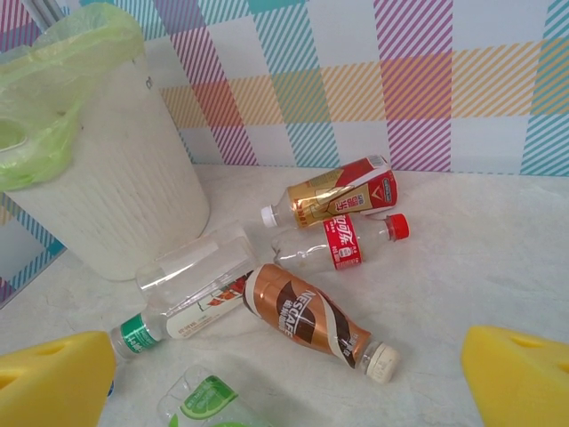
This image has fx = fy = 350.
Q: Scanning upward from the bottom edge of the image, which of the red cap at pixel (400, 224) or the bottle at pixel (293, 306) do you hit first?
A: The bottle
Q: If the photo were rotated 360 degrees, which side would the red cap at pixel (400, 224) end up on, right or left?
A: Right
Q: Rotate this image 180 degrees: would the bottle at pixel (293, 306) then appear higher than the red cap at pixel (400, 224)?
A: Yes
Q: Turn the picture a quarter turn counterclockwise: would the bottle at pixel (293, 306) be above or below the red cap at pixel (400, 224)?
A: Below
